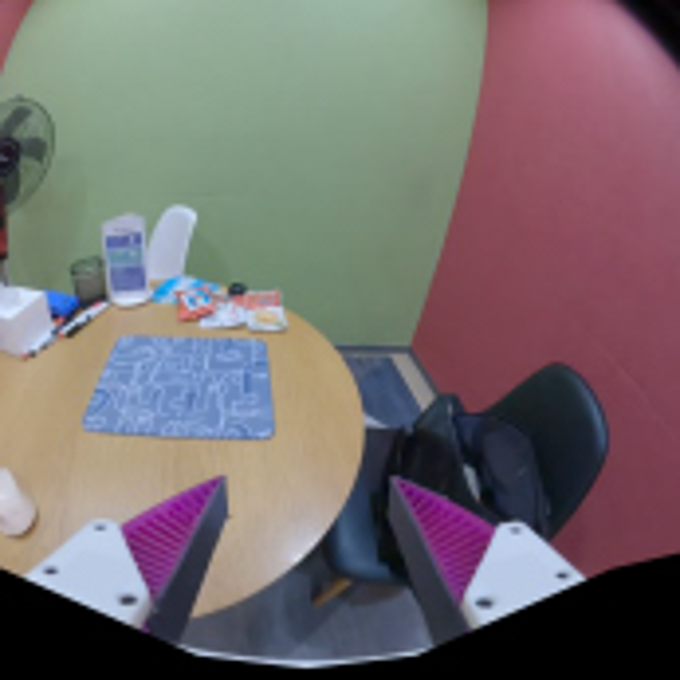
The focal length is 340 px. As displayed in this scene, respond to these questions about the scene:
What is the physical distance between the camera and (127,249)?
2.061 feet

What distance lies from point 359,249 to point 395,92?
811 mm

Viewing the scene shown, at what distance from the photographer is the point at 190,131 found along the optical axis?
3.663ft

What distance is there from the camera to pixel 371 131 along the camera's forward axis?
132.5cm

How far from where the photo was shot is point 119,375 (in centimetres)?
49.8

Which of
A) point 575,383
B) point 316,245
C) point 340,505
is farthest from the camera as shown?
point 316,245

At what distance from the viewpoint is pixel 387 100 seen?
124.3 centimetres

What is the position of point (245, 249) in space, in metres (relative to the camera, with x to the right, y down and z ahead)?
(-0.426, -0.420, 1.504)

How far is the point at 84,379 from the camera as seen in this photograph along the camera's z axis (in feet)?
1.542

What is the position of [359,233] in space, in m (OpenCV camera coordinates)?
(0.101, -0.512, 1.610)

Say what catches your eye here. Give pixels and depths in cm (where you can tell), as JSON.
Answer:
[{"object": "black chair", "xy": [528, 430]}, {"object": "white fan", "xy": [13, 147]}, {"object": "round wooden table", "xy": [45, 438], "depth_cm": 35.0}, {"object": "grey patterned mat", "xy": [182, 391], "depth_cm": 50.8}, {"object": "white box", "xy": [17, 316], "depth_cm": 43.0}]

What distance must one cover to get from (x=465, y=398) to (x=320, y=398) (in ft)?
3.943

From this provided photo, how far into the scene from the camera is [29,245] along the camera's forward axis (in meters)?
1.081

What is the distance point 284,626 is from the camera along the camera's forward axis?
2.458ft

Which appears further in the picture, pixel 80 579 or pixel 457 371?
pixel 457 371

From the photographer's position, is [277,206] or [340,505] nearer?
[340,505]

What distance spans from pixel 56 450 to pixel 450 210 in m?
1.829

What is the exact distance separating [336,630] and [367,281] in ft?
5.150
